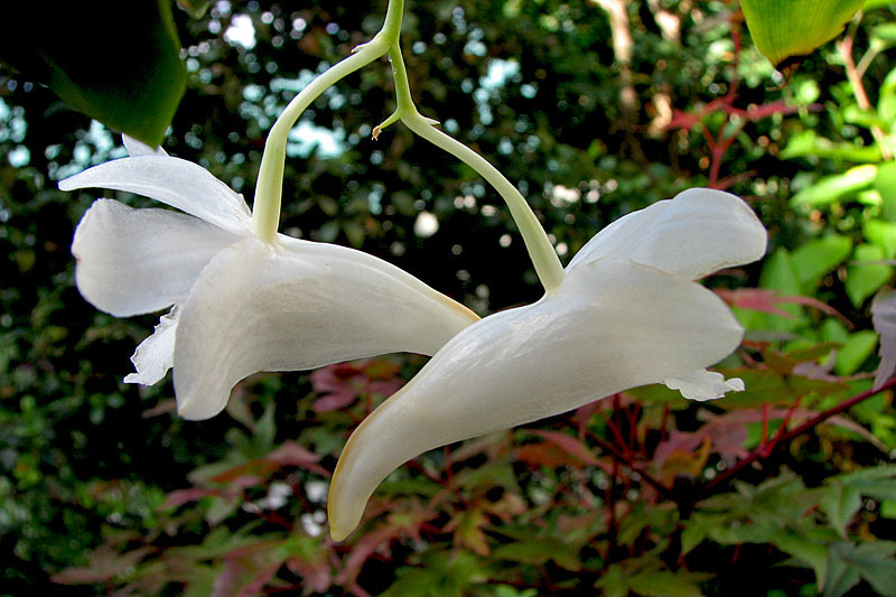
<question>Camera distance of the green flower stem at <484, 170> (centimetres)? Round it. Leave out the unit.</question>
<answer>16</answer>
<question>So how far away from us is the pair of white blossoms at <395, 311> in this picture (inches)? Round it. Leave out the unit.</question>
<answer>7</answer>
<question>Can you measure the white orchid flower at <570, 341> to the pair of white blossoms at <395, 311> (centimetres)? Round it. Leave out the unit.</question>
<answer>3</answer>
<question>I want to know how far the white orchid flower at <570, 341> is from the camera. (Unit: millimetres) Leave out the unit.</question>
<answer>155</answer>
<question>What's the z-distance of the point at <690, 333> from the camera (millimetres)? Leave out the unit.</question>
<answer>151</answer>
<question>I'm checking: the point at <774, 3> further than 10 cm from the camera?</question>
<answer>Yes</answer>
